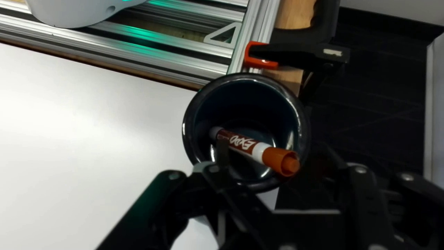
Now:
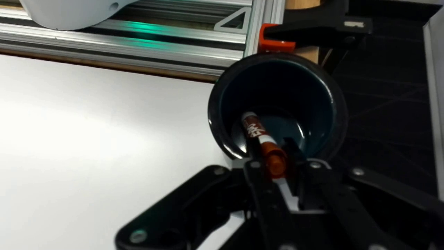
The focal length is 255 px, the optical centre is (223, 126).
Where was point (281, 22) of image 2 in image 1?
[267, 41]
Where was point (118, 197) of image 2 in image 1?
[96, 192]
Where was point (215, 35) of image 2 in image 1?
[204, 47]
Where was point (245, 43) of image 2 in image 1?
[231, 57]
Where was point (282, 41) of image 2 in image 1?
[265, 61]
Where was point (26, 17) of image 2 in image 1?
[26, 11]
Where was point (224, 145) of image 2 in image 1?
[195, 155]
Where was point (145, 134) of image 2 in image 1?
[129, 135]
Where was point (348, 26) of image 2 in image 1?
[327, 53]
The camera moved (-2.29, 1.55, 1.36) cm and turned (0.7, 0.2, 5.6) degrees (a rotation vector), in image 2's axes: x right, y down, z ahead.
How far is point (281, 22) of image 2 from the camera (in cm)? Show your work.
Same point in image 1: (267, 41)
Lens distortion: small
Corrected for the turn = (267, 41) rotated by (-0.7, -0.2, -5.6) degrees = (258, 41)
Shift in x = 258 - 281 = -23 px
Pixels from centre = 258 - 223 = 35 px
Depth = (focal length · move right - pixels from centre · move ahead) / shift = (255 · (-2.29) - 35 · 1.36) / (-23) = (-583.95 - 47.6) / (-23) = -631.55 / (-23) = 27.5 cm
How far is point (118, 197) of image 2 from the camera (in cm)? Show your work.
Same point in image 1: (96, 192)
Lens distortion: small
Corrected for the turn = (96, 192) rotated by (-0.7, -0.2, -5.6) degrees = (102, 208)
Shift in x = 102 - 118 = -16 px
Pixels from centre = 102 - 223 = -121 px
Depth = (focal length · move right - pixels from centre · move ahead) / shift = (255 · (-2.29) - (-121) · 1.36) / (-16) = (-583.95 - (-164.56)) / (-16) = -419.39 / (-16) = 26.2 cm
